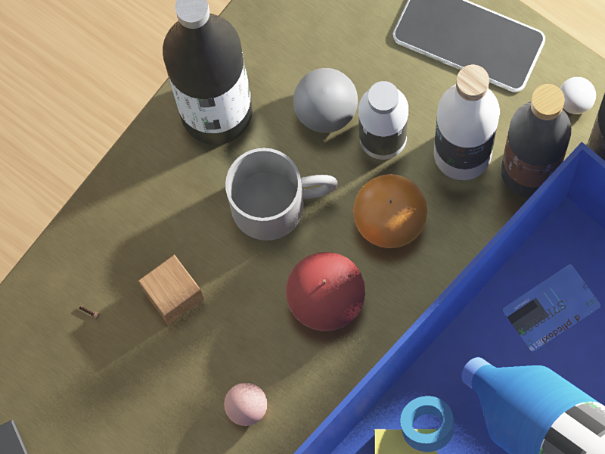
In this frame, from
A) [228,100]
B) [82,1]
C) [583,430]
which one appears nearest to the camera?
[583,430]

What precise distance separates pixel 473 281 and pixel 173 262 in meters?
0.30

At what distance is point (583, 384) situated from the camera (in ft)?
6.79

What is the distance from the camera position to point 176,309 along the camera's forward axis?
207.1 cm

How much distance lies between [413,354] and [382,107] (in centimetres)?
24.4

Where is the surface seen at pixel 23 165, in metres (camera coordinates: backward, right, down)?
(-2.934, -0.397, -0.088)

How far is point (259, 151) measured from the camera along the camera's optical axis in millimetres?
2067

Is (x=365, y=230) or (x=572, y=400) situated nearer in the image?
(x=572, y=400)

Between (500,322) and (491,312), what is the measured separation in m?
0.01

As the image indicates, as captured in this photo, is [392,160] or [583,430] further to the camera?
[392,160]

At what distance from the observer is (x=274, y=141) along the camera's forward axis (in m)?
2.15

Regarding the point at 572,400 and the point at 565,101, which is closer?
the point at 572,400

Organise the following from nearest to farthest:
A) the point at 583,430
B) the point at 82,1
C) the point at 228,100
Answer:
the point at 583,430
the point at 228,100
the point at 82,1

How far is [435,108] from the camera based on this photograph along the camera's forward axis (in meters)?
2.15

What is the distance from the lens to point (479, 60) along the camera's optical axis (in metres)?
2.16

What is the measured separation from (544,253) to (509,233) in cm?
14.8

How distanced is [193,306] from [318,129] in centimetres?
22.1

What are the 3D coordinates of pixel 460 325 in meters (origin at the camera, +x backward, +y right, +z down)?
(-2.089, 0.160, 0.100)

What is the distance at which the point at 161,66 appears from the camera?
2.96 meters

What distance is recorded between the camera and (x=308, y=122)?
2.11m

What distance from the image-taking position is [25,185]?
9.601ft

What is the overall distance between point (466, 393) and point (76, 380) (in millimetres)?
394

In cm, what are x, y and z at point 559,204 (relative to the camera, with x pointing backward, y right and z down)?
(-211.8, 26.3, -2.3)
